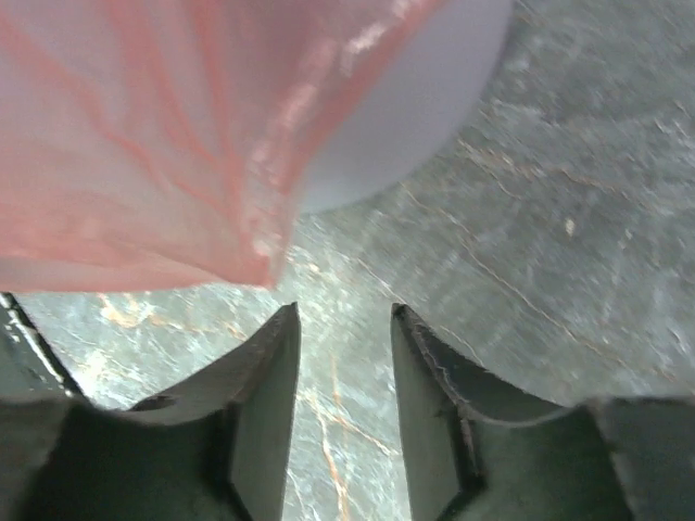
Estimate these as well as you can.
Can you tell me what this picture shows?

A dark two-fingered gripper points at a grey-green marbled surface, with a translucent pinkish sheet or bag and a pale rounded object at the top.

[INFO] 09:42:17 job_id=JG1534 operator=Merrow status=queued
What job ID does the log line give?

The job ID is JG1534.

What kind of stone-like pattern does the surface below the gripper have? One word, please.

Marbled

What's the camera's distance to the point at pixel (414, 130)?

Roughly 20.5cm.

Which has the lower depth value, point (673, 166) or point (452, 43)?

Point (673, 166).

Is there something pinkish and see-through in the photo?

Yes, a translucent pinkish sheet or bag is at the upper left.

